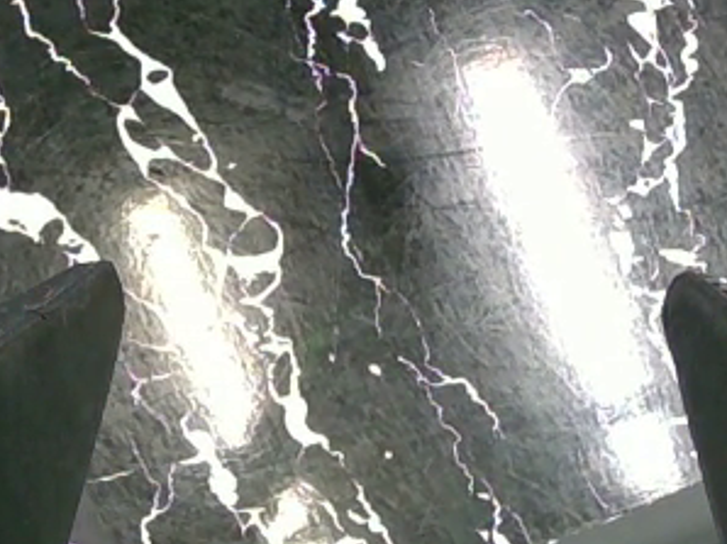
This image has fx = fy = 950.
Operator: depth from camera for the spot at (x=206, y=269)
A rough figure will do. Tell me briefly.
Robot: I'd say 32 cm.
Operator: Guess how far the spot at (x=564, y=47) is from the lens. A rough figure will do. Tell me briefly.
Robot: About 31 cm from the camera.
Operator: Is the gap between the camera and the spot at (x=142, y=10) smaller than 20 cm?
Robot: No
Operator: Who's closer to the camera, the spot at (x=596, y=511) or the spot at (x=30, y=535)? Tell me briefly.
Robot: It's the spot at (x=30, y=535).
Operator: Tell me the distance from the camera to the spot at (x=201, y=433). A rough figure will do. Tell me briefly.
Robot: Somewhere near 33 cm.
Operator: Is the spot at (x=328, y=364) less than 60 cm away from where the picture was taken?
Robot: Yes
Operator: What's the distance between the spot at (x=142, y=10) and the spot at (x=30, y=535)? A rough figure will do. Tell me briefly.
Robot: Roughly 22 cm in a straight line.
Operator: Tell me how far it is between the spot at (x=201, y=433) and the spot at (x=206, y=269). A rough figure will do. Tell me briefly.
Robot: That's roughly 6 cm.
